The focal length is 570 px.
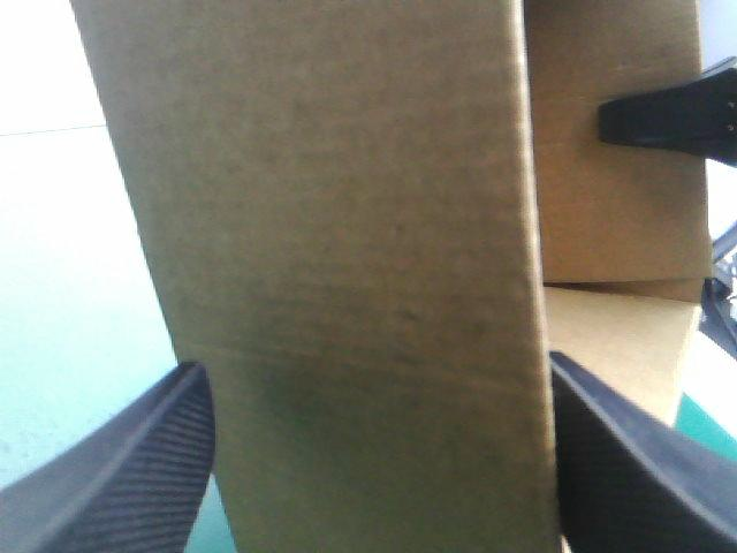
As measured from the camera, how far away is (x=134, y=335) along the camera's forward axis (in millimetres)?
439

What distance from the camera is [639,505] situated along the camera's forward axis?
0.248 ft

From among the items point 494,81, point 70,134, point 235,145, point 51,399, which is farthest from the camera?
point 70,134

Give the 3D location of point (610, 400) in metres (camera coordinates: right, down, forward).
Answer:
(0.040, 0.025, 0.094)

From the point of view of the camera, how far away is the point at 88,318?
43.2 cm

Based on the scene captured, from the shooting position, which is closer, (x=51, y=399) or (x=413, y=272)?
(x=413, y=272)

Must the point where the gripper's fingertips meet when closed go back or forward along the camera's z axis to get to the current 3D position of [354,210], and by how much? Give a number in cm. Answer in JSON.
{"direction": "back", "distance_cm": 2.3}

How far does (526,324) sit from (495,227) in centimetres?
1.6

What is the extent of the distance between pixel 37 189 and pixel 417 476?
19.32 inches

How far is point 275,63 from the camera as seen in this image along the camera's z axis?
9.5 cm

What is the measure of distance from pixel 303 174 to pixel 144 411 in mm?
47

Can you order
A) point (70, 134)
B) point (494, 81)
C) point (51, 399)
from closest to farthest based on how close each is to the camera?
point (494, 81) < point (51, 399) < point (70, 134)

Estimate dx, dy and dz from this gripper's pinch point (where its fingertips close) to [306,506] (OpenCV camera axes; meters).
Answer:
(-0.015, 0.028, 0.012)

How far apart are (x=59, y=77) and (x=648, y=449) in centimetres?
67.5

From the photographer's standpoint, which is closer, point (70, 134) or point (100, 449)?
point (100, 449)

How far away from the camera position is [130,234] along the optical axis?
1.656 feet

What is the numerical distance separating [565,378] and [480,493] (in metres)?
0.026

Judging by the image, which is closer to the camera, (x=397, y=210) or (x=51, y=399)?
(x=397, y=210)

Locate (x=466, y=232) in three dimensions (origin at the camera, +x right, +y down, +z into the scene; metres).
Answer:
(0.016, -0.002, 0.087)

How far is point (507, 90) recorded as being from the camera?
7.7 centimetres

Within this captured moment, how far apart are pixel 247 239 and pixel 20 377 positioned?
0.348 metres

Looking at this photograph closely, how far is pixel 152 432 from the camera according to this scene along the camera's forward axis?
9.0cm

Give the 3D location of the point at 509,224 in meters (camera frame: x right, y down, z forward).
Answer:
(0.021, -0.004, 0.083)

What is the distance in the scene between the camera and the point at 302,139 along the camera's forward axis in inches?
3.84

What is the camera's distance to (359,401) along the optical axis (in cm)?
11.1

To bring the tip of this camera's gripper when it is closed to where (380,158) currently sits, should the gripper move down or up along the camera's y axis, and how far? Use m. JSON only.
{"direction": "up", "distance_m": 0.046}

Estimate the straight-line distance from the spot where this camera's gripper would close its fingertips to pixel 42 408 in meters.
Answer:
0.337
